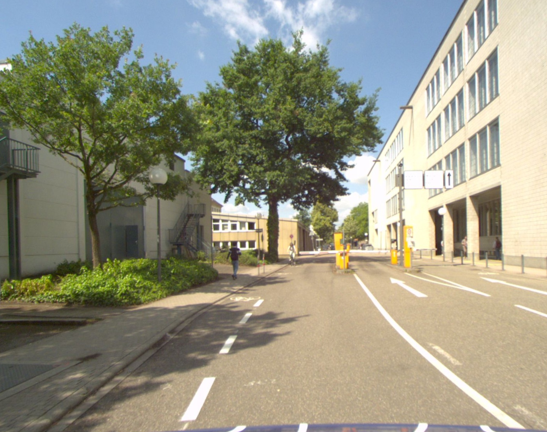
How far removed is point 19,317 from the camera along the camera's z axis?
8429mm

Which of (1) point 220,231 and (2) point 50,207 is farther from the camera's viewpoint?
(1) point 220,231

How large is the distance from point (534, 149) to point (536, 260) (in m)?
5.54

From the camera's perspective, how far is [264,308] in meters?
9.12

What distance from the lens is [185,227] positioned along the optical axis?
2970 cm

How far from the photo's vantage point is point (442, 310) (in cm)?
786

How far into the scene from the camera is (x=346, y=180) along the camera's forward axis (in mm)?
30200

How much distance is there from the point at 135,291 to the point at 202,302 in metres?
1.82

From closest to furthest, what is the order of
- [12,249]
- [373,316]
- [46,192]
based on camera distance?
[373,316] < [12,249] < [46,192]

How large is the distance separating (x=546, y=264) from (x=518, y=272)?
131cm

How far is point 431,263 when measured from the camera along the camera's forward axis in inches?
963

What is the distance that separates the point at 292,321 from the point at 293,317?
0.42 m

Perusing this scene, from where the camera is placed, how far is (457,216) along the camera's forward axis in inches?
1392

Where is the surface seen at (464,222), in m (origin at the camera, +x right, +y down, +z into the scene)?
(19.31, 0.68, 33.94)

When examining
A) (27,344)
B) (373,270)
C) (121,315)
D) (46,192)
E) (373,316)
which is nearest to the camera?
(27,344)

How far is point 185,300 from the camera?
10.7 m

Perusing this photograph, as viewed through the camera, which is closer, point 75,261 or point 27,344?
point 27,344

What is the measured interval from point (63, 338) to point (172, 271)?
6.12 meters

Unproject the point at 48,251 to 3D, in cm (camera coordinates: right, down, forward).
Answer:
(-946, 161, 1591)

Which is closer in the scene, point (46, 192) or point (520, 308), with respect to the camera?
point (520, 308)

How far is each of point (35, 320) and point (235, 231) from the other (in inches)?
1618

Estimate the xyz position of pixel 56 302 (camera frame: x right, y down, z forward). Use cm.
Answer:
(-532, 218, 914)

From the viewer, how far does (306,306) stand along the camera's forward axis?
30.1ft
